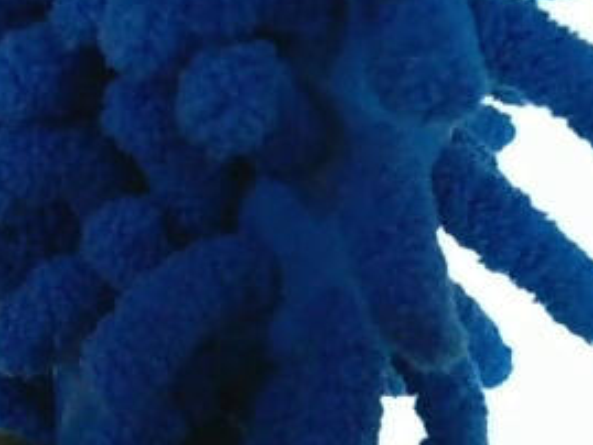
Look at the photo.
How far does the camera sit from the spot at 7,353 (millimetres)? 89 millimetres.
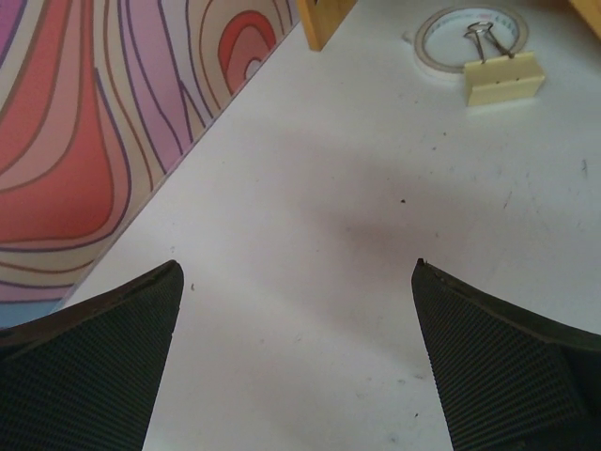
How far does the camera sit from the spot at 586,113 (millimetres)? 272 millimetres.
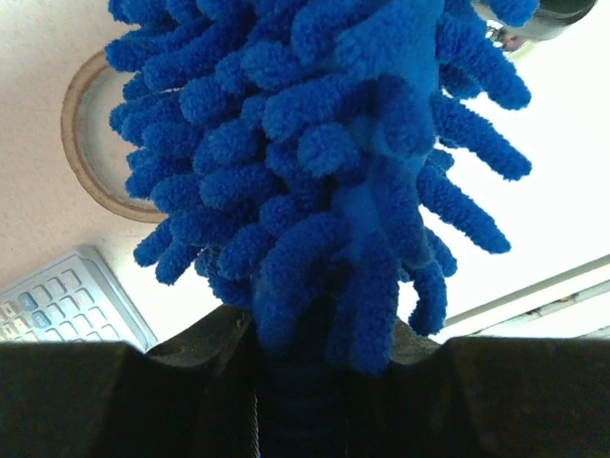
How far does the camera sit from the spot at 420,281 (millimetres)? 96 millimetres.
